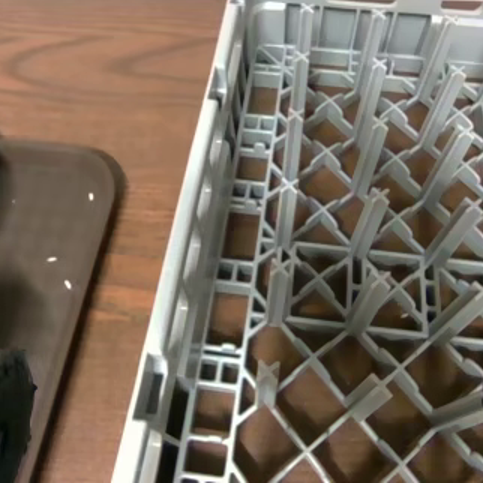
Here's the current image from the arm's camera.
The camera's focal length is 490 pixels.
Along the tool axis, the brown serving tray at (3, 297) sits beyond the tool tip by 0.21 m.
The left-right offset of the brown serving tray with respect to the end effector is 0.18 m left.
